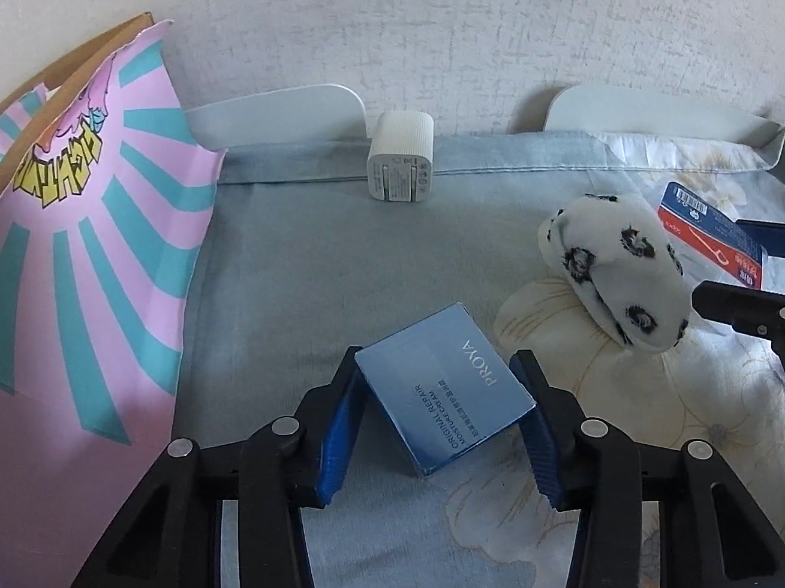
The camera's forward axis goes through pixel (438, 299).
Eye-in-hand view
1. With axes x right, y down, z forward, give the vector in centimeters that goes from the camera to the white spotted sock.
(7.0, 0.1, 13.5)
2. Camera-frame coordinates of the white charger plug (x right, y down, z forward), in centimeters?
(-1.8, -5.2, 16.2)
